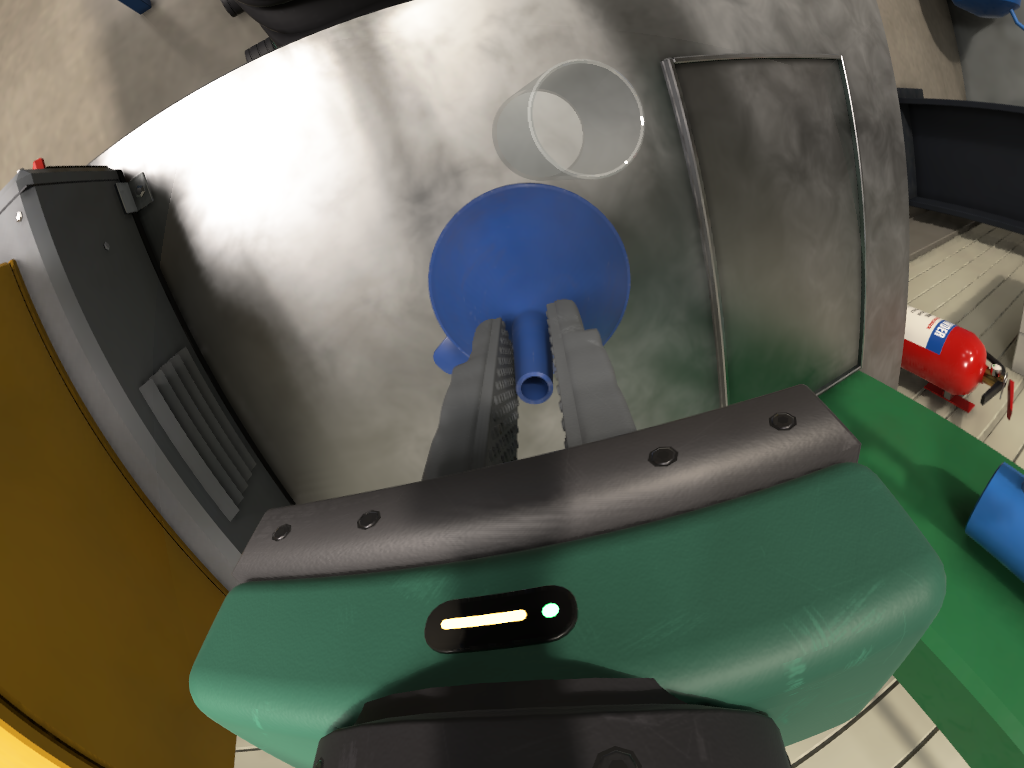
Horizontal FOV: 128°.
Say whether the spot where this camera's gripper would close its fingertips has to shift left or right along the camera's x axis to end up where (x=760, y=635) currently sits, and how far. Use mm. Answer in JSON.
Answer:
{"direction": "right", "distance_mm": 17}

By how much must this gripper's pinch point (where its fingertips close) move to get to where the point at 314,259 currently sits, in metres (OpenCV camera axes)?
(-0.165, -0.080, 0.147)

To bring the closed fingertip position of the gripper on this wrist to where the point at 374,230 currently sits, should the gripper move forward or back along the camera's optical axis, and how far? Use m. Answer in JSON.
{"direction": "forward", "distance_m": 0.151}

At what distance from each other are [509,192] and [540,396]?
5.00 inches

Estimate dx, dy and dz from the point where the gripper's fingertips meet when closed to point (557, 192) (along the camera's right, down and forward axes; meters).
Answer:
(0.016, -0.081, 0.040)

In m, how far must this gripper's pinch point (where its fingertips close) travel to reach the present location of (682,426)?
0.12

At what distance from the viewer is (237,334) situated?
13.25 inches

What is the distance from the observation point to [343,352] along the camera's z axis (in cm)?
36.9

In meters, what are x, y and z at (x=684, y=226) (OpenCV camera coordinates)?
(0.166, -0.151, 0.400)

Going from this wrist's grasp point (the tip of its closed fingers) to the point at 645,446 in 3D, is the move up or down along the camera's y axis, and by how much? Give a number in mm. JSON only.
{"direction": "down", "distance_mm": 29}

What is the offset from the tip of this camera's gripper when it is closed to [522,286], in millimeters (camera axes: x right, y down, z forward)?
(-3, -23, 11)

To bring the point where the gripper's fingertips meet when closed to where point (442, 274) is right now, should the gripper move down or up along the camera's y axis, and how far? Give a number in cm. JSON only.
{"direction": "up", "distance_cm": 3.9}

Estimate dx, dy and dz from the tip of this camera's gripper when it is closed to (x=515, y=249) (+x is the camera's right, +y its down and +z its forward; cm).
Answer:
(-0.6, -4.3, 2.1)

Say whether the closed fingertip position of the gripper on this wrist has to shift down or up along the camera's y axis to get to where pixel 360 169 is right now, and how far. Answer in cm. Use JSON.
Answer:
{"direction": "up", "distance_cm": 14.6}

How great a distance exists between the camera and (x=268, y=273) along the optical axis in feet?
1.07

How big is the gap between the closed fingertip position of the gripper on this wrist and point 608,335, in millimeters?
92

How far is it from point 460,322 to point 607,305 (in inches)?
3.06

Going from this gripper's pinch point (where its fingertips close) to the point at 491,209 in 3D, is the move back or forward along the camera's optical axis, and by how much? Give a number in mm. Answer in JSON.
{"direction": "forward", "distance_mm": 37}

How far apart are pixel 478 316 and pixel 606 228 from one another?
0.279 ft

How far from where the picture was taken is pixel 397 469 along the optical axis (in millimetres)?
427
